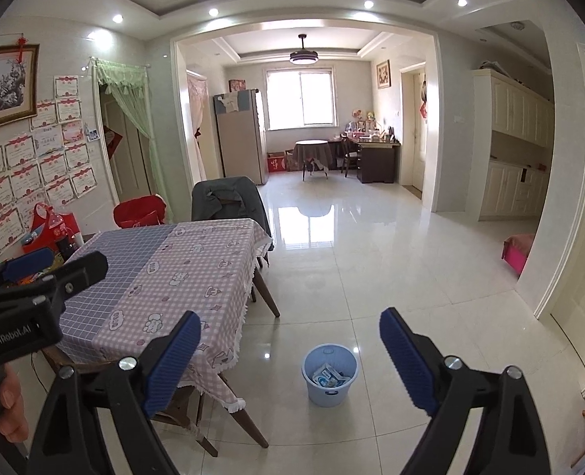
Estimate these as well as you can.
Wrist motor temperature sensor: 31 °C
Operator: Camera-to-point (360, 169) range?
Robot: 4.2 m
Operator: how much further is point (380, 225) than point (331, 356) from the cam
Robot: 1.6 m
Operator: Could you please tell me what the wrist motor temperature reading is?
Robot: 31 °C
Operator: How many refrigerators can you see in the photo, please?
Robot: There is one refrigerator.
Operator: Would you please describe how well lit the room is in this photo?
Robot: Brightly lit
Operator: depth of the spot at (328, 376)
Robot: 1.0 m
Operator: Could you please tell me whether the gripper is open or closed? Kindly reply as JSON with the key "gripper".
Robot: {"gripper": "open"}
